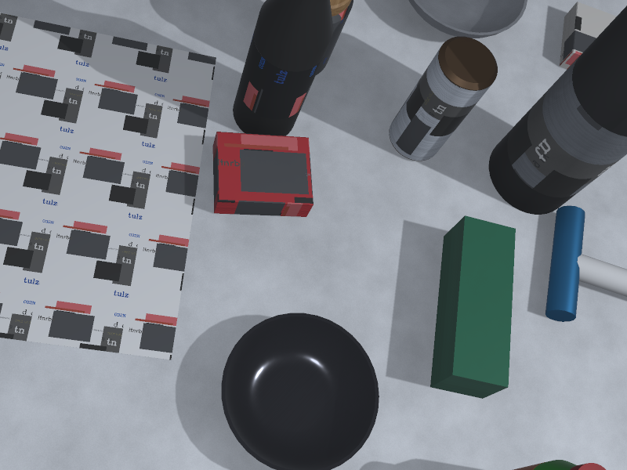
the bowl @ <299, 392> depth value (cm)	64
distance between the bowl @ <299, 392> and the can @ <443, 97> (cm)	27
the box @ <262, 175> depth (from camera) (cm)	68
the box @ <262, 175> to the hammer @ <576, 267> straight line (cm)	30
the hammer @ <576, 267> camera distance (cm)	73
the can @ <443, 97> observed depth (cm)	66
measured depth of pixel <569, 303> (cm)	71
